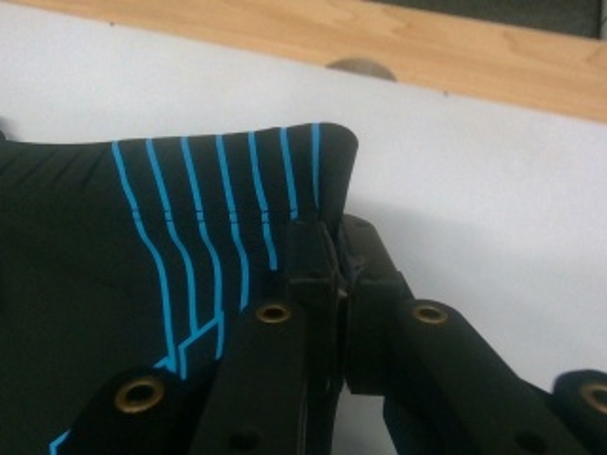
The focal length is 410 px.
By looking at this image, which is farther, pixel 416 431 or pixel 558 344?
pixel 558 344

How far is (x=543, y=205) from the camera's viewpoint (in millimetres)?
181

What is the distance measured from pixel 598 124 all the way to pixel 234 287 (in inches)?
7.51

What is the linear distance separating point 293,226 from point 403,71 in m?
0.18

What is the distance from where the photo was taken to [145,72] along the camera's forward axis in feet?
0.71

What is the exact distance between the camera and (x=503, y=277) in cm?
16.4

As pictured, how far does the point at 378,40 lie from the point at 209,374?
0.26 metres

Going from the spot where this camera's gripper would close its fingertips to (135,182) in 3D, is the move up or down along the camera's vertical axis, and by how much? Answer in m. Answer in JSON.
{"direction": "up", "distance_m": 0.025}

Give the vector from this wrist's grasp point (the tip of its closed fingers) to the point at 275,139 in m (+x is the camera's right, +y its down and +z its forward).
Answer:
(-0.015, -0.040, 0.045)

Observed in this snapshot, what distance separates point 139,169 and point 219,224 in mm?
42

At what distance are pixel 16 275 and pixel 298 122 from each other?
14.1 centimetres

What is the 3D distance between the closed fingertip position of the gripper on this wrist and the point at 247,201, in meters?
0.06

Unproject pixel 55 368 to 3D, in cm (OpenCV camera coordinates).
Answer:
(-8.9, 5.1, 14.4)

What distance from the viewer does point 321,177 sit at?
0.15 meters

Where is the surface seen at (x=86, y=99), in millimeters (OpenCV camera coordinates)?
(-112, -66, 206)

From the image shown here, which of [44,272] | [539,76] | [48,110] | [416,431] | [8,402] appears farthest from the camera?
[539,76]

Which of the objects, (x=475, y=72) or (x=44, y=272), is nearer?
(x=44, y=272)

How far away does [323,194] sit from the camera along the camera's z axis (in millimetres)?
150

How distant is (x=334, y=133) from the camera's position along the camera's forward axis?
149 millimetres

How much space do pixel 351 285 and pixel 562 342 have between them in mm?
114

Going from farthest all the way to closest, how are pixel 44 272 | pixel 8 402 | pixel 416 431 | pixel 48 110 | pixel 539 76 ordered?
pixel 539 76 > pixel 48 110 > pixel 44 272 > pixel 8 402 > pixel 416 431

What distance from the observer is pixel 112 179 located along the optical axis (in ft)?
0.56

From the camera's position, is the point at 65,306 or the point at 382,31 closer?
the point at 65,306

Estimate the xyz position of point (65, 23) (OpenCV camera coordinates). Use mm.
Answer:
(-141, -121, 237)

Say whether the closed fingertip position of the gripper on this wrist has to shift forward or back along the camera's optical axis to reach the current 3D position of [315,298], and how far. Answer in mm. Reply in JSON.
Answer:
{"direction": "back", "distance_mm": 33}

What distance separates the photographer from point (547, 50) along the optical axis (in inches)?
10.54

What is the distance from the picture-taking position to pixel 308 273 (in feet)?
0.27
